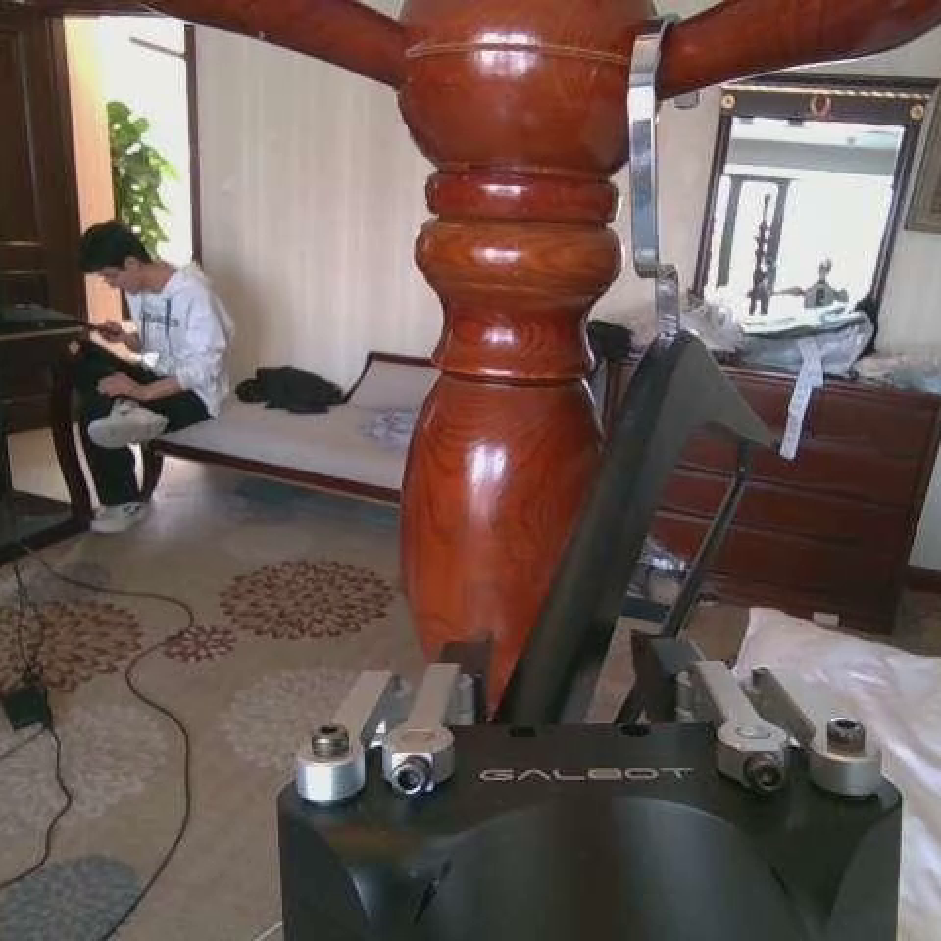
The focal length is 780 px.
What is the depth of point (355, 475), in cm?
301.0
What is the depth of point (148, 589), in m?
2.617
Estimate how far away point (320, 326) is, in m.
3.718
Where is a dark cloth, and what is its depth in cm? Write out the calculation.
Position in the image: (285, 387)
Opposite edges: (250, 380), (342, 401)
Apparent span = sqrt((342 - 250)**2 + (401 - 380)**2) = 94 px
Physical span ~ 45.5 cm
Distance = focal length * physical span / apparent span = 780 * 45.5 / 94 = 377.6 cm
